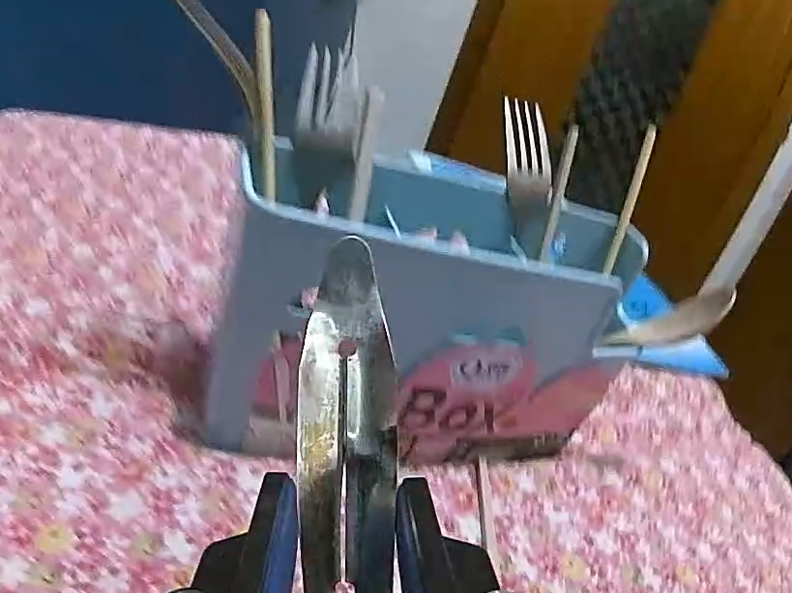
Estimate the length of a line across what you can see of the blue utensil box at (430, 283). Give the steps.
Actual span ≈ 12.6 cm
Edge pixels: (409, 460), (444, 174)
Span in the image = √((444 - 409)² + (460 - 174)²) = 288 px
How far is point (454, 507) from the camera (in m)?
0.247
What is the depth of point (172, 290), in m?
0.309
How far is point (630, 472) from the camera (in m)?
0.293
